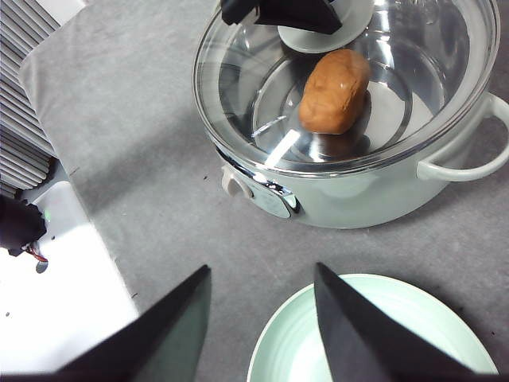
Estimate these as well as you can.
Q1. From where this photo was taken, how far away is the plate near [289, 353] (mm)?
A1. 332 mm from the camera.

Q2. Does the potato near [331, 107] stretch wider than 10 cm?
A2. No

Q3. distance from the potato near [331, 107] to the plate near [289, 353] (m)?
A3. roughly 0.227 m

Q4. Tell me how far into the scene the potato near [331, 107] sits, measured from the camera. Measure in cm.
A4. About 31.9 cm.

